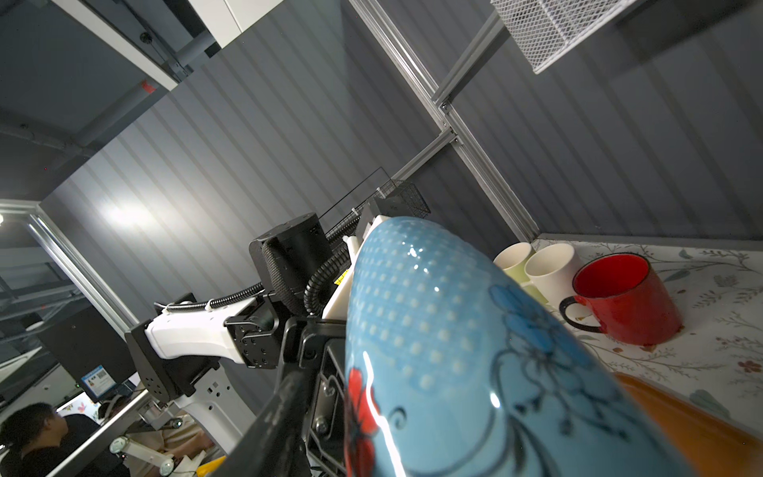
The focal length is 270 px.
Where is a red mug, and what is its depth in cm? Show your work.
Location: (619, 297)
Edges: (612, 337), (645, 259)
Apparent span = sqrt((645 - 612)^2 + (337 - 259)^2) = 85 px
True span: about 10.9 cm
Depth = focal length * true span / apparent span = 270 * 10.9 / 85 = 34.6 cm
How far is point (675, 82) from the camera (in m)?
0.345
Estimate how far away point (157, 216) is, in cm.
72.9
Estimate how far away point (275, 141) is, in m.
0.751
